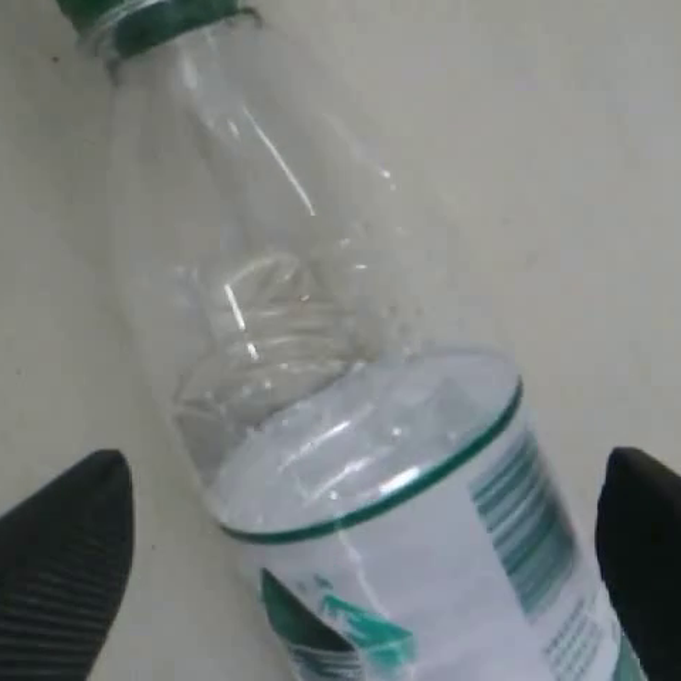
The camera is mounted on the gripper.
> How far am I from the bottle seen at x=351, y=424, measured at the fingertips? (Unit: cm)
1.5 cm
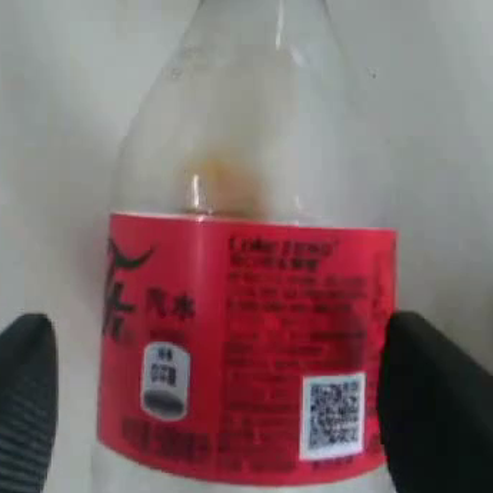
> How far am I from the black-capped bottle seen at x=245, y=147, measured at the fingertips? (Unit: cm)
4.1 cm
